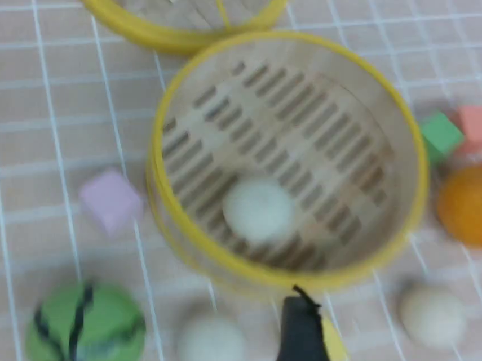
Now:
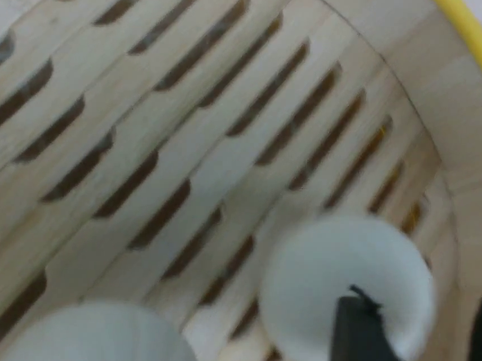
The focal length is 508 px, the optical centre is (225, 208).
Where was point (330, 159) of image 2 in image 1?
[344, 148]
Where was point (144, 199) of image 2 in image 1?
[270, 156]
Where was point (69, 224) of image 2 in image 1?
[244, 162]
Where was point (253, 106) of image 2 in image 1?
[312, 126]
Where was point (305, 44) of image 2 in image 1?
[334, 103]
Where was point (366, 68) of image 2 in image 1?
[362, 113]
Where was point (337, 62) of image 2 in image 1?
[349, 110]
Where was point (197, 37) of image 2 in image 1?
[291, 99]
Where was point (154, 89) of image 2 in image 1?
[274, 118]
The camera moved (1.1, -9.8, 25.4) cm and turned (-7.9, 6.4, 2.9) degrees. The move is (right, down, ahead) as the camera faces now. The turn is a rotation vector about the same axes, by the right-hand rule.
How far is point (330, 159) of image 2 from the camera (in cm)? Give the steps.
In image 1: (344, 148)
Lens distortion: small
Without the rotation = (344, 148) rotated by (7.9, -6.4, -2.9) degrees = (283, 73)
Disparity in y = 73 - 159 = -86 px
Pixels from centre = 73 - 208 = -135 px
Depth = (focal length × move down - pixels from centre × move ahead) / disparity = (508 × (-9.8) - (-135) × 25.4) / (-86) = (-4978.4 - (-3429)) / (-86) = -1549.4 / (-86) = 18.0 cm
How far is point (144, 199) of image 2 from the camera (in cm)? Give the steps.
In image 1: (270, 156)
Lens distortion: small
Without the rotation = (270, 156) rotated by (7.9, -6.4, -2.9) degrees = (209, 83)
Disparity in y = 83 - 199 = -116 px
Pixels from centre = 83 - 208 = -125 px
Depth = (focal length × move down - pixels from centre × move ahead) / disparity = (508 × (-9.8) - (-125) × 25.4) / (-116) = (-4978.4 - (-3175)) / (-116) = -1803.4 / (-116) = 15.5 cm
